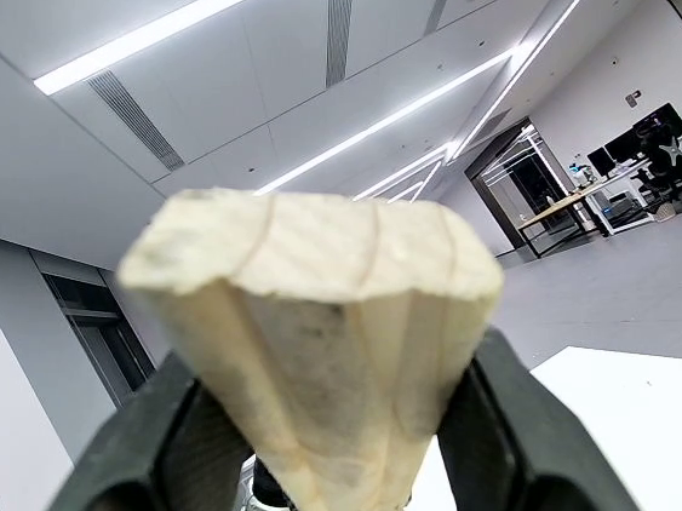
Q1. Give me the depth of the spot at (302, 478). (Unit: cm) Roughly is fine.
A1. 8 centimetres

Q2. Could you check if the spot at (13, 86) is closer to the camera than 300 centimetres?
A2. yes

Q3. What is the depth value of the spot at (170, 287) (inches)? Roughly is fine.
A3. 2 inches

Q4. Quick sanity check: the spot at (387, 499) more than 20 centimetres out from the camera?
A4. no

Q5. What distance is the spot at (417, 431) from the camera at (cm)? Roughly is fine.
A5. 8 centimetres

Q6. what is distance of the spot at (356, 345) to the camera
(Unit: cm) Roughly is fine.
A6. 5 centimetres

